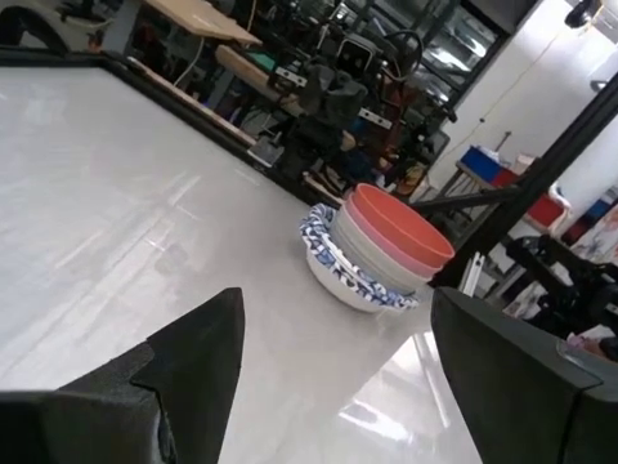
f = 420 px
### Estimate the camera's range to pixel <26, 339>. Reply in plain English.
Looks like 22.6 cm.

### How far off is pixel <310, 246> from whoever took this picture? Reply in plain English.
Depth: 50.5 cm.

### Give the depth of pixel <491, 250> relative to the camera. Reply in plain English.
Roughly 77.0 cm.

